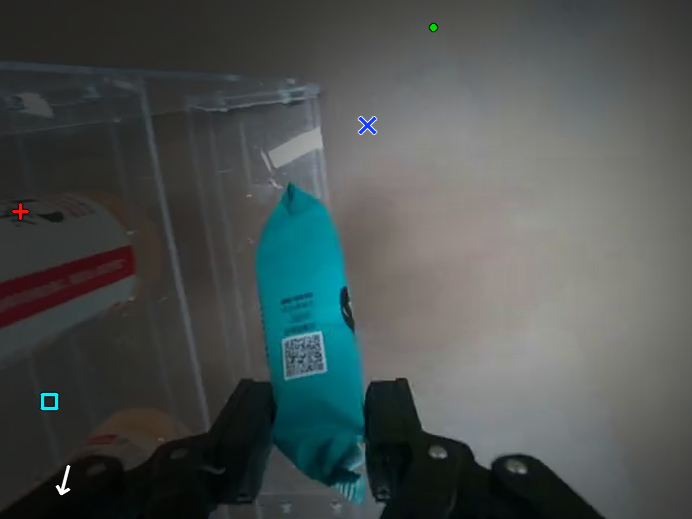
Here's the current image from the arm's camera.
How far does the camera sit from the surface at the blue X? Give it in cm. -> Roughly 27.4 cm.
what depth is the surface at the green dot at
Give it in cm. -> Roughly 25.8 cm.
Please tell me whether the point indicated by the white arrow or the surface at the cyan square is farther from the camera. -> The surface at the cyan square.
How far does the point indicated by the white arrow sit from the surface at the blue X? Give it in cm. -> Roughly 24.3 cm.
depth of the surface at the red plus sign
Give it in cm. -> Roughly 16.1 cm.
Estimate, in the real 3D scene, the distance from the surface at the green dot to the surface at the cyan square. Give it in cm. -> Roughly 40.1 cm.
